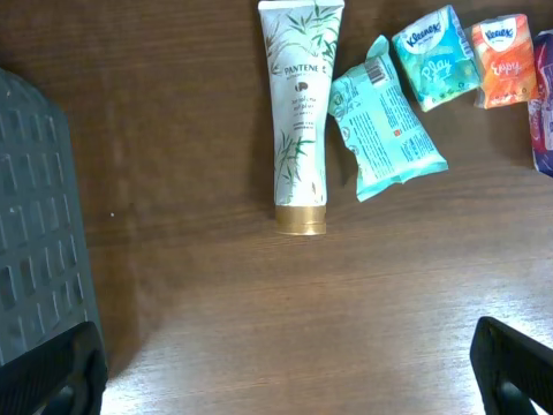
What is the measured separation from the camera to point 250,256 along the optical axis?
0.386 meters

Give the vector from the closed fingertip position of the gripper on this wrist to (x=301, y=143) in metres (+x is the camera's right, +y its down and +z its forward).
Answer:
(0.019, -0.089, 0.225)

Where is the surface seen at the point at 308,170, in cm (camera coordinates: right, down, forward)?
(2.7, -3.2, 32.1)

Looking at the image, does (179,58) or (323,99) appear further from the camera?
(179,58)

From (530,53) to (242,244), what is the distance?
319 mm

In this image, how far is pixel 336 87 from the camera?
338mm

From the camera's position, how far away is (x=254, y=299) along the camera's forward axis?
0.393 meters

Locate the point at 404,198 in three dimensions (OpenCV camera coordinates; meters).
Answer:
(0.129, -0.009, 0.372)

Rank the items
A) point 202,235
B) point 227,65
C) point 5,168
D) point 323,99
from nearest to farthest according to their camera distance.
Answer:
point 5,168 → point 323,99 → point 227,65 → point 202,235

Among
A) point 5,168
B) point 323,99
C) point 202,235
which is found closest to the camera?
point 5,168

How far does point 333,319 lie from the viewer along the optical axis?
0.393 metres

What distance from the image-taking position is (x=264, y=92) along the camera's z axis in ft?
1.184

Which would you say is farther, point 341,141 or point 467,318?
point 467,318

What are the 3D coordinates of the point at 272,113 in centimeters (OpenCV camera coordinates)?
(-0.4, -9.1, 36.4)

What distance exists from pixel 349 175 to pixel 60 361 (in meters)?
0.320

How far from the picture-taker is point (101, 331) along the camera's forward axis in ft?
1.316

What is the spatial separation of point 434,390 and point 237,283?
0.811ft

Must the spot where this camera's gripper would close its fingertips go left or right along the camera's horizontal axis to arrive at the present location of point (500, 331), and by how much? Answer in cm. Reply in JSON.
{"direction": "right", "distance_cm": 4.9}

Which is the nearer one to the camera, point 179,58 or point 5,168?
point 5,168

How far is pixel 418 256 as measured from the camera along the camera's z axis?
380mm

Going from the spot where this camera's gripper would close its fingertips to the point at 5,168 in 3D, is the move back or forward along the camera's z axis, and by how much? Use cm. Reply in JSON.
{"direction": "forward", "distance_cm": 16.4}

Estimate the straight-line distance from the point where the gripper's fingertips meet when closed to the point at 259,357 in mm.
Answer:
333

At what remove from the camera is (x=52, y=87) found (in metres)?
0.367

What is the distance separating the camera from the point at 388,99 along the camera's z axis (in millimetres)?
320

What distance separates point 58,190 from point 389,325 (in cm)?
34.6

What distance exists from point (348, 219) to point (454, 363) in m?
0.199

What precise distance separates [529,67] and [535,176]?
109 millimetres
